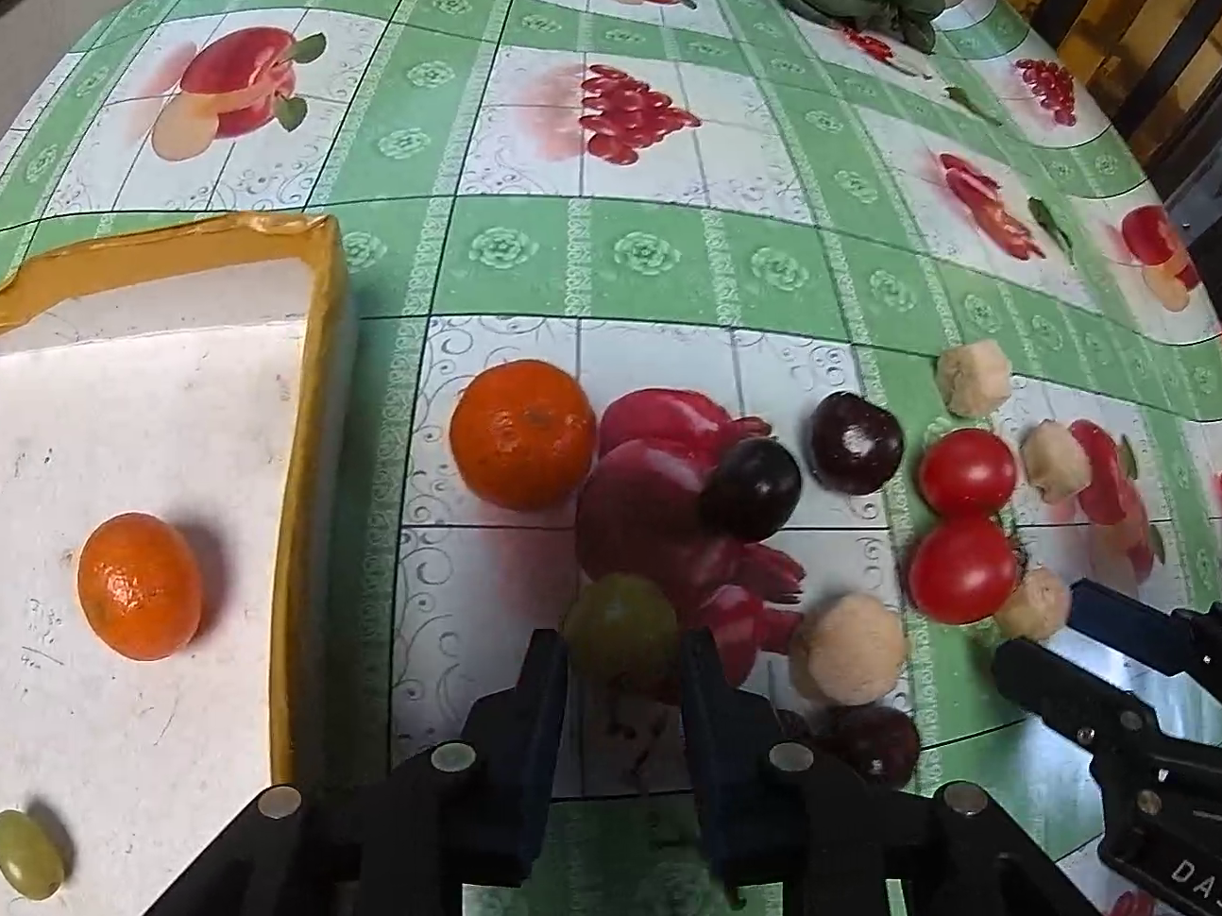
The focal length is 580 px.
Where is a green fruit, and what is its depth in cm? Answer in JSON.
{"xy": [619, 625], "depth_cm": 12.0}
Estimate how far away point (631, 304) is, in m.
0.179
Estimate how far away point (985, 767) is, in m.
0.141
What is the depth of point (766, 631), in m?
0.148
